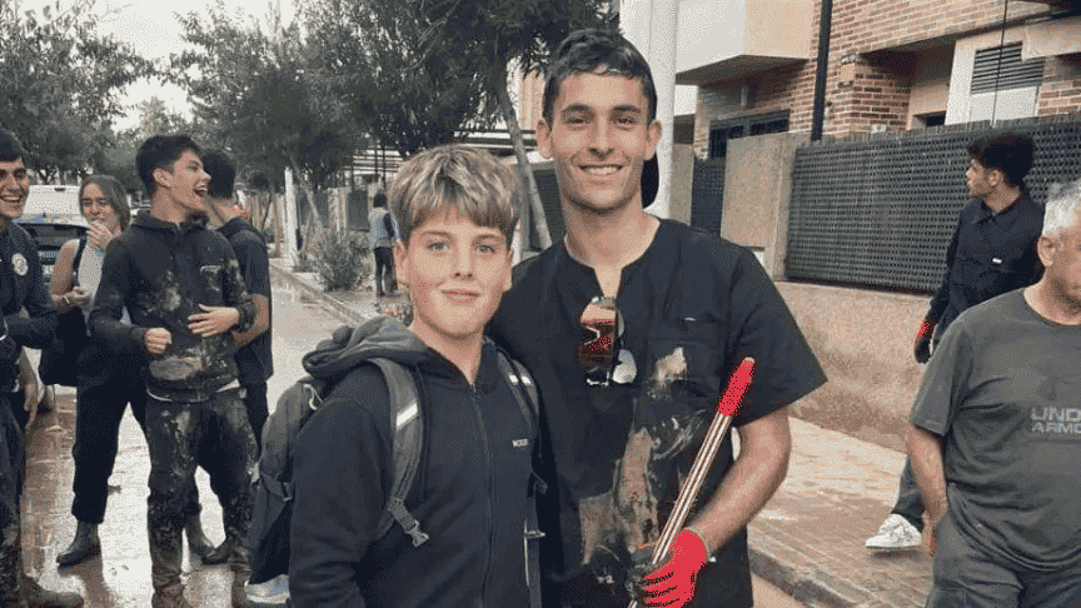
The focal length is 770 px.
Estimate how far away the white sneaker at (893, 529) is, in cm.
436.7
